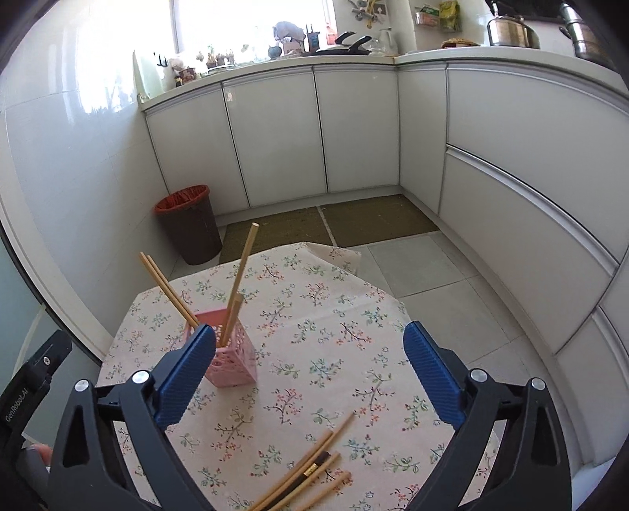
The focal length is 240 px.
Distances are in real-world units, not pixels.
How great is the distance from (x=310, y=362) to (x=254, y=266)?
0.252 m

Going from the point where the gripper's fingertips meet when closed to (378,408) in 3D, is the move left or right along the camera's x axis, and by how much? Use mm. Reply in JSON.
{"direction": "right", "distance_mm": 90}

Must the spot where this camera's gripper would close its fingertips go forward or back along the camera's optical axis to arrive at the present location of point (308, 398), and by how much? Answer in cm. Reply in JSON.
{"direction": "forward", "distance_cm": 16.5}

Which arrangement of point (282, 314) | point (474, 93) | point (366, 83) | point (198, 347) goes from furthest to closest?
point (366, 83) > point (474, 93) > point (282, 314) > point (198, 347)

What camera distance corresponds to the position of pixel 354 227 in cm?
109.6

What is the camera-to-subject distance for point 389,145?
108.3cm

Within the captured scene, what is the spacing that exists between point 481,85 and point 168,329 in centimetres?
102.3

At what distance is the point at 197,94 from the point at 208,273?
2.785 ft

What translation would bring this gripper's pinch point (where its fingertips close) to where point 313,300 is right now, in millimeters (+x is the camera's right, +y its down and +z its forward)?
(5, 39, 312)

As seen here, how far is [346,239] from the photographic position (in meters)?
1.029

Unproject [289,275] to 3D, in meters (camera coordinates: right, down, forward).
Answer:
(-0.043, 0.033, 0.491)

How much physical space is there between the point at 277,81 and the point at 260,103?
12.5cm

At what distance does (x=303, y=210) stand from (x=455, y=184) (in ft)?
2.512

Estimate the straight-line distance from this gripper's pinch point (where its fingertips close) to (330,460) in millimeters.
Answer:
225

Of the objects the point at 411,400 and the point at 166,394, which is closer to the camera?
the point at 166,394

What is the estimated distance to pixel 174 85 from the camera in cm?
102.5

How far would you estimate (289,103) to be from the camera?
903 mm

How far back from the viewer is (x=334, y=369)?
0.325 metres

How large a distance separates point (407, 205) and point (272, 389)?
114.7 cm

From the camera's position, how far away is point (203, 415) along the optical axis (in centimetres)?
27.8

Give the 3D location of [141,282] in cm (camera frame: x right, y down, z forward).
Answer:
(-63.5, 8.5, 75.2)

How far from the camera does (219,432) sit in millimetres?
257

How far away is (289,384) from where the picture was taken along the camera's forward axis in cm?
31.4

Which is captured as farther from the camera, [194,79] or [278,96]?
[194,79]

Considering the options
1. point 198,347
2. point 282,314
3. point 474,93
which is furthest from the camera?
point 474,93

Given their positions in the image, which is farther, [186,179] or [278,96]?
[186,179]

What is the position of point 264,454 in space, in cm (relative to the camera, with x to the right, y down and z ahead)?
(-5.9, 25.0, 23.3)
